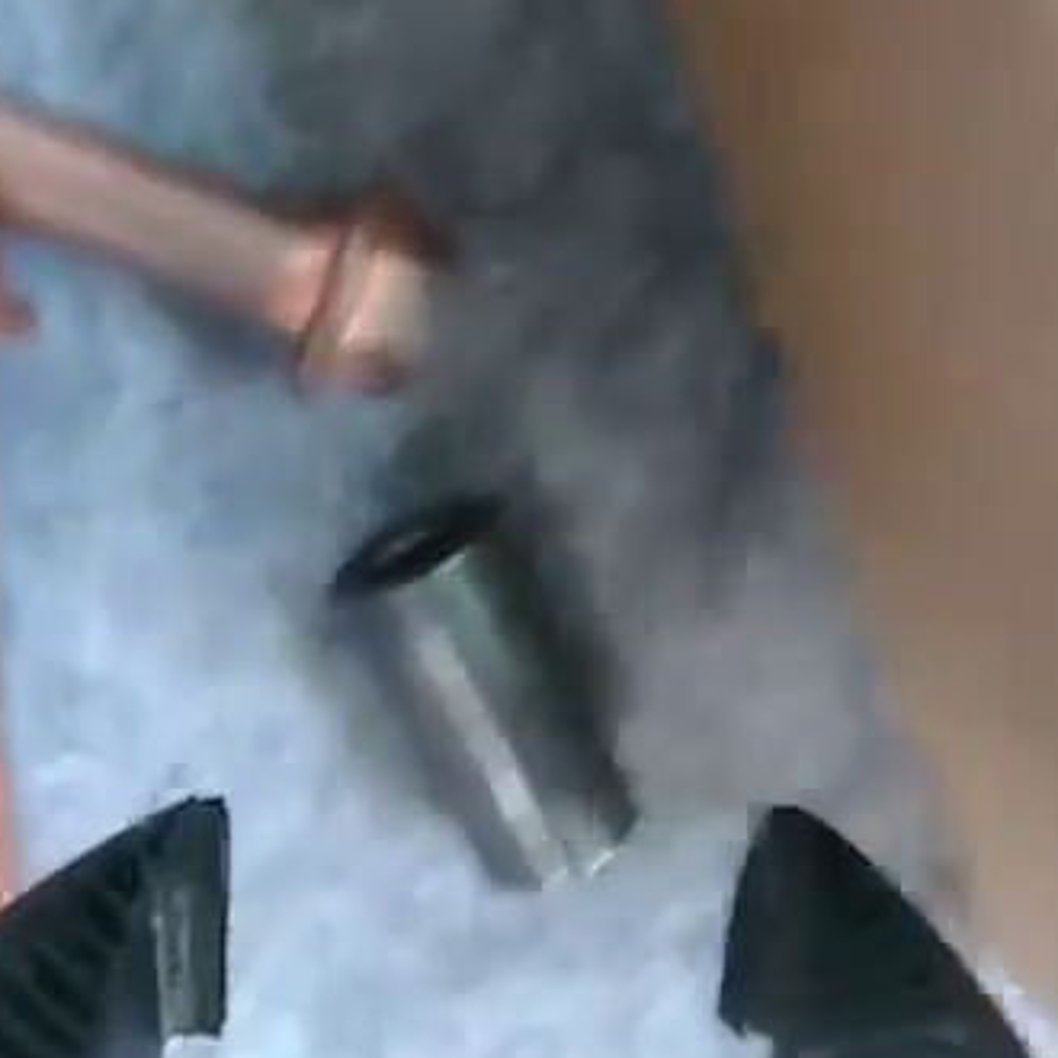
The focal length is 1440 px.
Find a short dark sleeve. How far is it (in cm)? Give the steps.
Position in the image: (485, 684)
Edge pixels: (400, 514), (587, 869)
Size in pixels = sqrt((587 - 400)**2 + (869 - 514)**2) = 401 px
Real size ~ 4.2 cm
Depth = focal length * real size / size in pixels = 1440 * 4.2 / 401 = 15.1 cm
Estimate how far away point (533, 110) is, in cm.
13.4
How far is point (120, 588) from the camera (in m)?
0.141
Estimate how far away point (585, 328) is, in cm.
14.1
